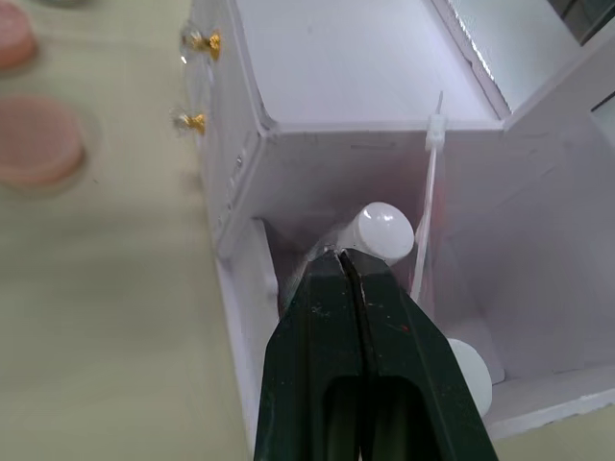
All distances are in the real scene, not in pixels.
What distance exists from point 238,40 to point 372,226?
93mm

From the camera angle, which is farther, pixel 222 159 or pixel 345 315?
pixel 222 159

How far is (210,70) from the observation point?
19.2 centimetres

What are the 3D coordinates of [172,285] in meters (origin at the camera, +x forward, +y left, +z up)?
(0.213, 0.078, -0.033)

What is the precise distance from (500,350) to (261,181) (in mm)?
205

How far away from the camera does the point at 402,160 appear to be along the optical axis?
16.3cm

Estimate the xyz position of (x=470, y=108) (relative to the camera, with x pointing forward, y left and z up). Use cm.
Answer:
(18.3, -7.8, 5.8)

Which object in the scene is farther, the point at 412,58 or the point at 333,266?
the point at 412,58

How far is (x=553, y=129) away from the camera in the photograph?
0.577ft

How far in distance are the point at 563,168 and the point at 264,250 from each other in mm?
178

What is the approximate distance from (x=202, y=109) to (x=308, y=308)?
0.617 ft

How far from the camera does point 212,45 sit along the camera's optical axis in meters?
0.178

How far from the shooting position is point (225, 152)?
0.178m

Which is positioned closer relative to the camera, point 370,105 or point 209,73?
point 370,105

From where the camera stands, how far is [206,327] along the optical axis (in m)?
0.210

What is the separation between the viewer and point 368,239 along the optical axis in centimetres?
13.1

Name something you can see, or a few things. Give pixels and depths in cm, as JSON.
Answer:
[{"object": "bottle cap", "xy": [384, 230], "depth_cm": 13.2}]

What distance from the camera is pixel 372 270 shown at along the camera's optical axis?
0.254 feet
